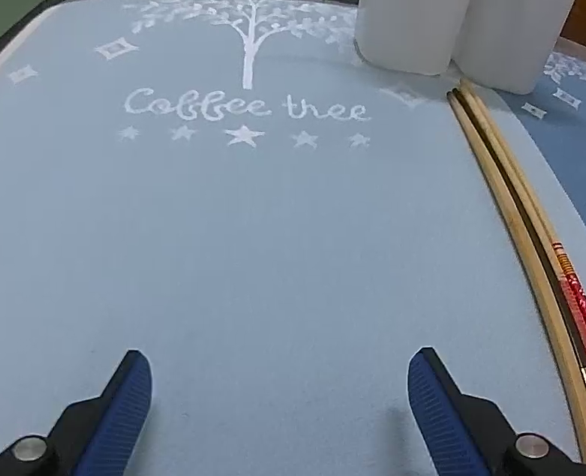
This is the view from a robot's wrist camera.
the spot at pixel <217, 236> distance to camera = 6.7 inches
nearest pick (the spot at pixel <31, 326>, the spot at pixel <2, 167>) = The spot at pixel <31, 326>
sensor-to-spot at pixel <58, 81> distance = 9.4 inches
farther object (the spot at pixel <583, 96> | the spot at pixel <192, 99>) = The spot at pixel <583, 96>
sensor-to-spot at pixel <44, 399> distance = 4.7 inches
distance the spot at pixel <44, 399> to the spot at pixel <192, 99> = 6.7 inches
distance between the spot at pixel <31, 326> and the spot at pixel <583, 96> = 16.5 inches
